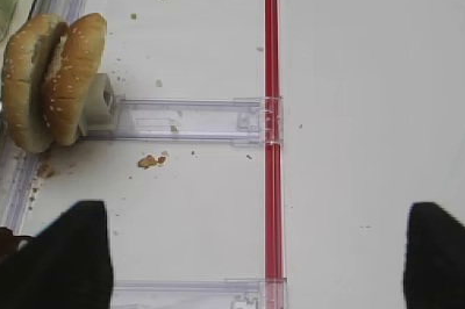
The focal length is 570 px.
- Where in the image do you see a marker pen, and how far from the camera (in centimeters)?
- This image doesn't seem to have a marker pen in it.
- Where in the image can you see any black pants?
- I don't see any black pants in this image.
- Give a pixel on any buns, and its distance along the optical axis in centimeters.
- (54, 81), 33.6 centimetres
